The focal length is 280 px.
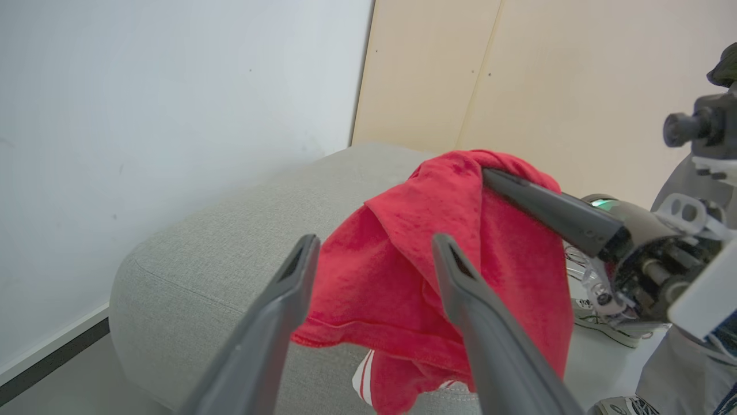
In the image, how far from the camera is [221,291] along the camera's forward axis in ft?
1.117

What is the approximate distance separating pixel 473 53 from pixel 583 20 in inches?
18.14

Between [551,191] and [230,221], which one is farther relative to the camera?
[230,221]

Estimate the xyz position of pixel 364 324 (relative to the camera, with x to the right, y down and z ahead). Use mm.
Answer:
(-3, 57, 155)

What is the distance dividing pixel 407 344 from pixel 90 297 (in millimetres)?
705

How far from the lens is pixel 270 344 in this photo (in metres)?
0.067

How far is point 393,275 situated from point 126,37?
25.25 inches

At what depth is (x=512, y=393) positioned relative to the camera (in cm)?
5.6

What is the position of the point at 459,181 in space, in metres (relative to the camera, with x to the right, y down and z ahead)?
(0.053, -0.023, 0.165)

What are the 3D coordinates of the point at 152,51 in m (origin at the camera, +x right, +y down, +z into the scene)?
(-0.417, -0.324, 0.513)

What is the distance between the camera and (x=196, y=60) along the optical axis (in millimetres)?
603

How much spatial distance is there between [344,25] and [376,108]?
0.435m

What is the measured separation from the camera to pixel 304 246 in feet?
0.321

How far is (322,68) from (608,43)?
1222 mm

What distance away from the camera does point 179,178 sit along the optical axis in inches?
26.16

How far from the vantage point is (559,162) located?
1.361m

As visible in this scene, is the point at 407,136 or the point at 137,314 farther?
the point at 407,136

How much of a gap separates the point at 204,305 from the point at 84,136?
39.6 cm

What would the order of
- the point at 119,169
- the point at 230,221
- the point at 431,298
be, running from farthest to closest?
the point at 119,169 > the point at 230,221 > the point at 431,298

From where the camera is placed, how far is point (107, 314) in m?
0.572

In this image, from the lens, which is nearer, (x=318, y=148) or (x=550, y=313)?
(x=550, y=313)

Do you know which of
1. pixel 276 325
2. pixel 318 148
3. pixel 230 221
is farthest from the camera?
pixel 318 148

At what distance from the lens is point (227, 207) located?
0.477 meters
